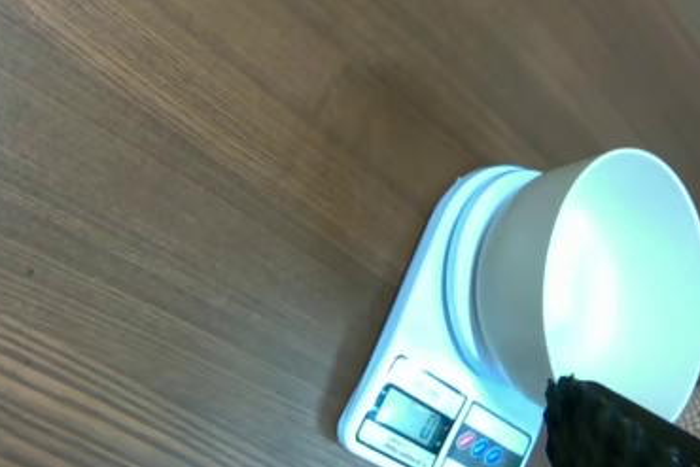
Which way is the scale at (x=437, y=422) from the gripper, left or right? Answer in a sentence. To reach the scale at (x=437, y=422), the hand has to go right.
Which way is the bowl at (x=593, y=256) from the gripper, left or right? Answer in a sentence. To reach the bowl at (x=593, y=256), the hand has to go right.
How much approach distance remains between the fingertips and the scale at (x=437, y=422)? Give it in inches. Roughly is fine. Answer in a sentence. Looking down the gripper's axis, the fingertips are behind the scale at (x=437, y=422) by 8 in.
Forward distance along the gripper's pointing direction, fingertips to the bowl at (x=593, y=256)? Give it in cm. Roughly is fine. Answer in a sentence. Looking down the gripper's axis, the fingertips are behind the bowl at (x=593, y=256) by 29 cm.
